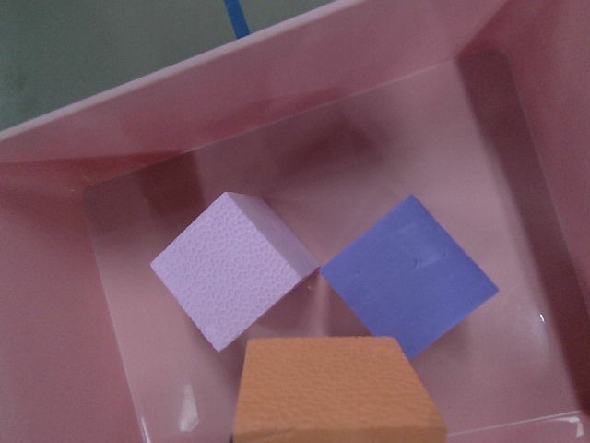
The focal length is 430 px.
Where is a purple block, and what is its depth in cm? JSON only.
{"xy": [236, 258], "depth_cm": 22.4}
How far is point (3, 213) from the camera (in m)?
0.254
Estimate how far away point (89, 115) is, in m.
0.212
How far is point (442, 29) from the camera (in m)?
0.219
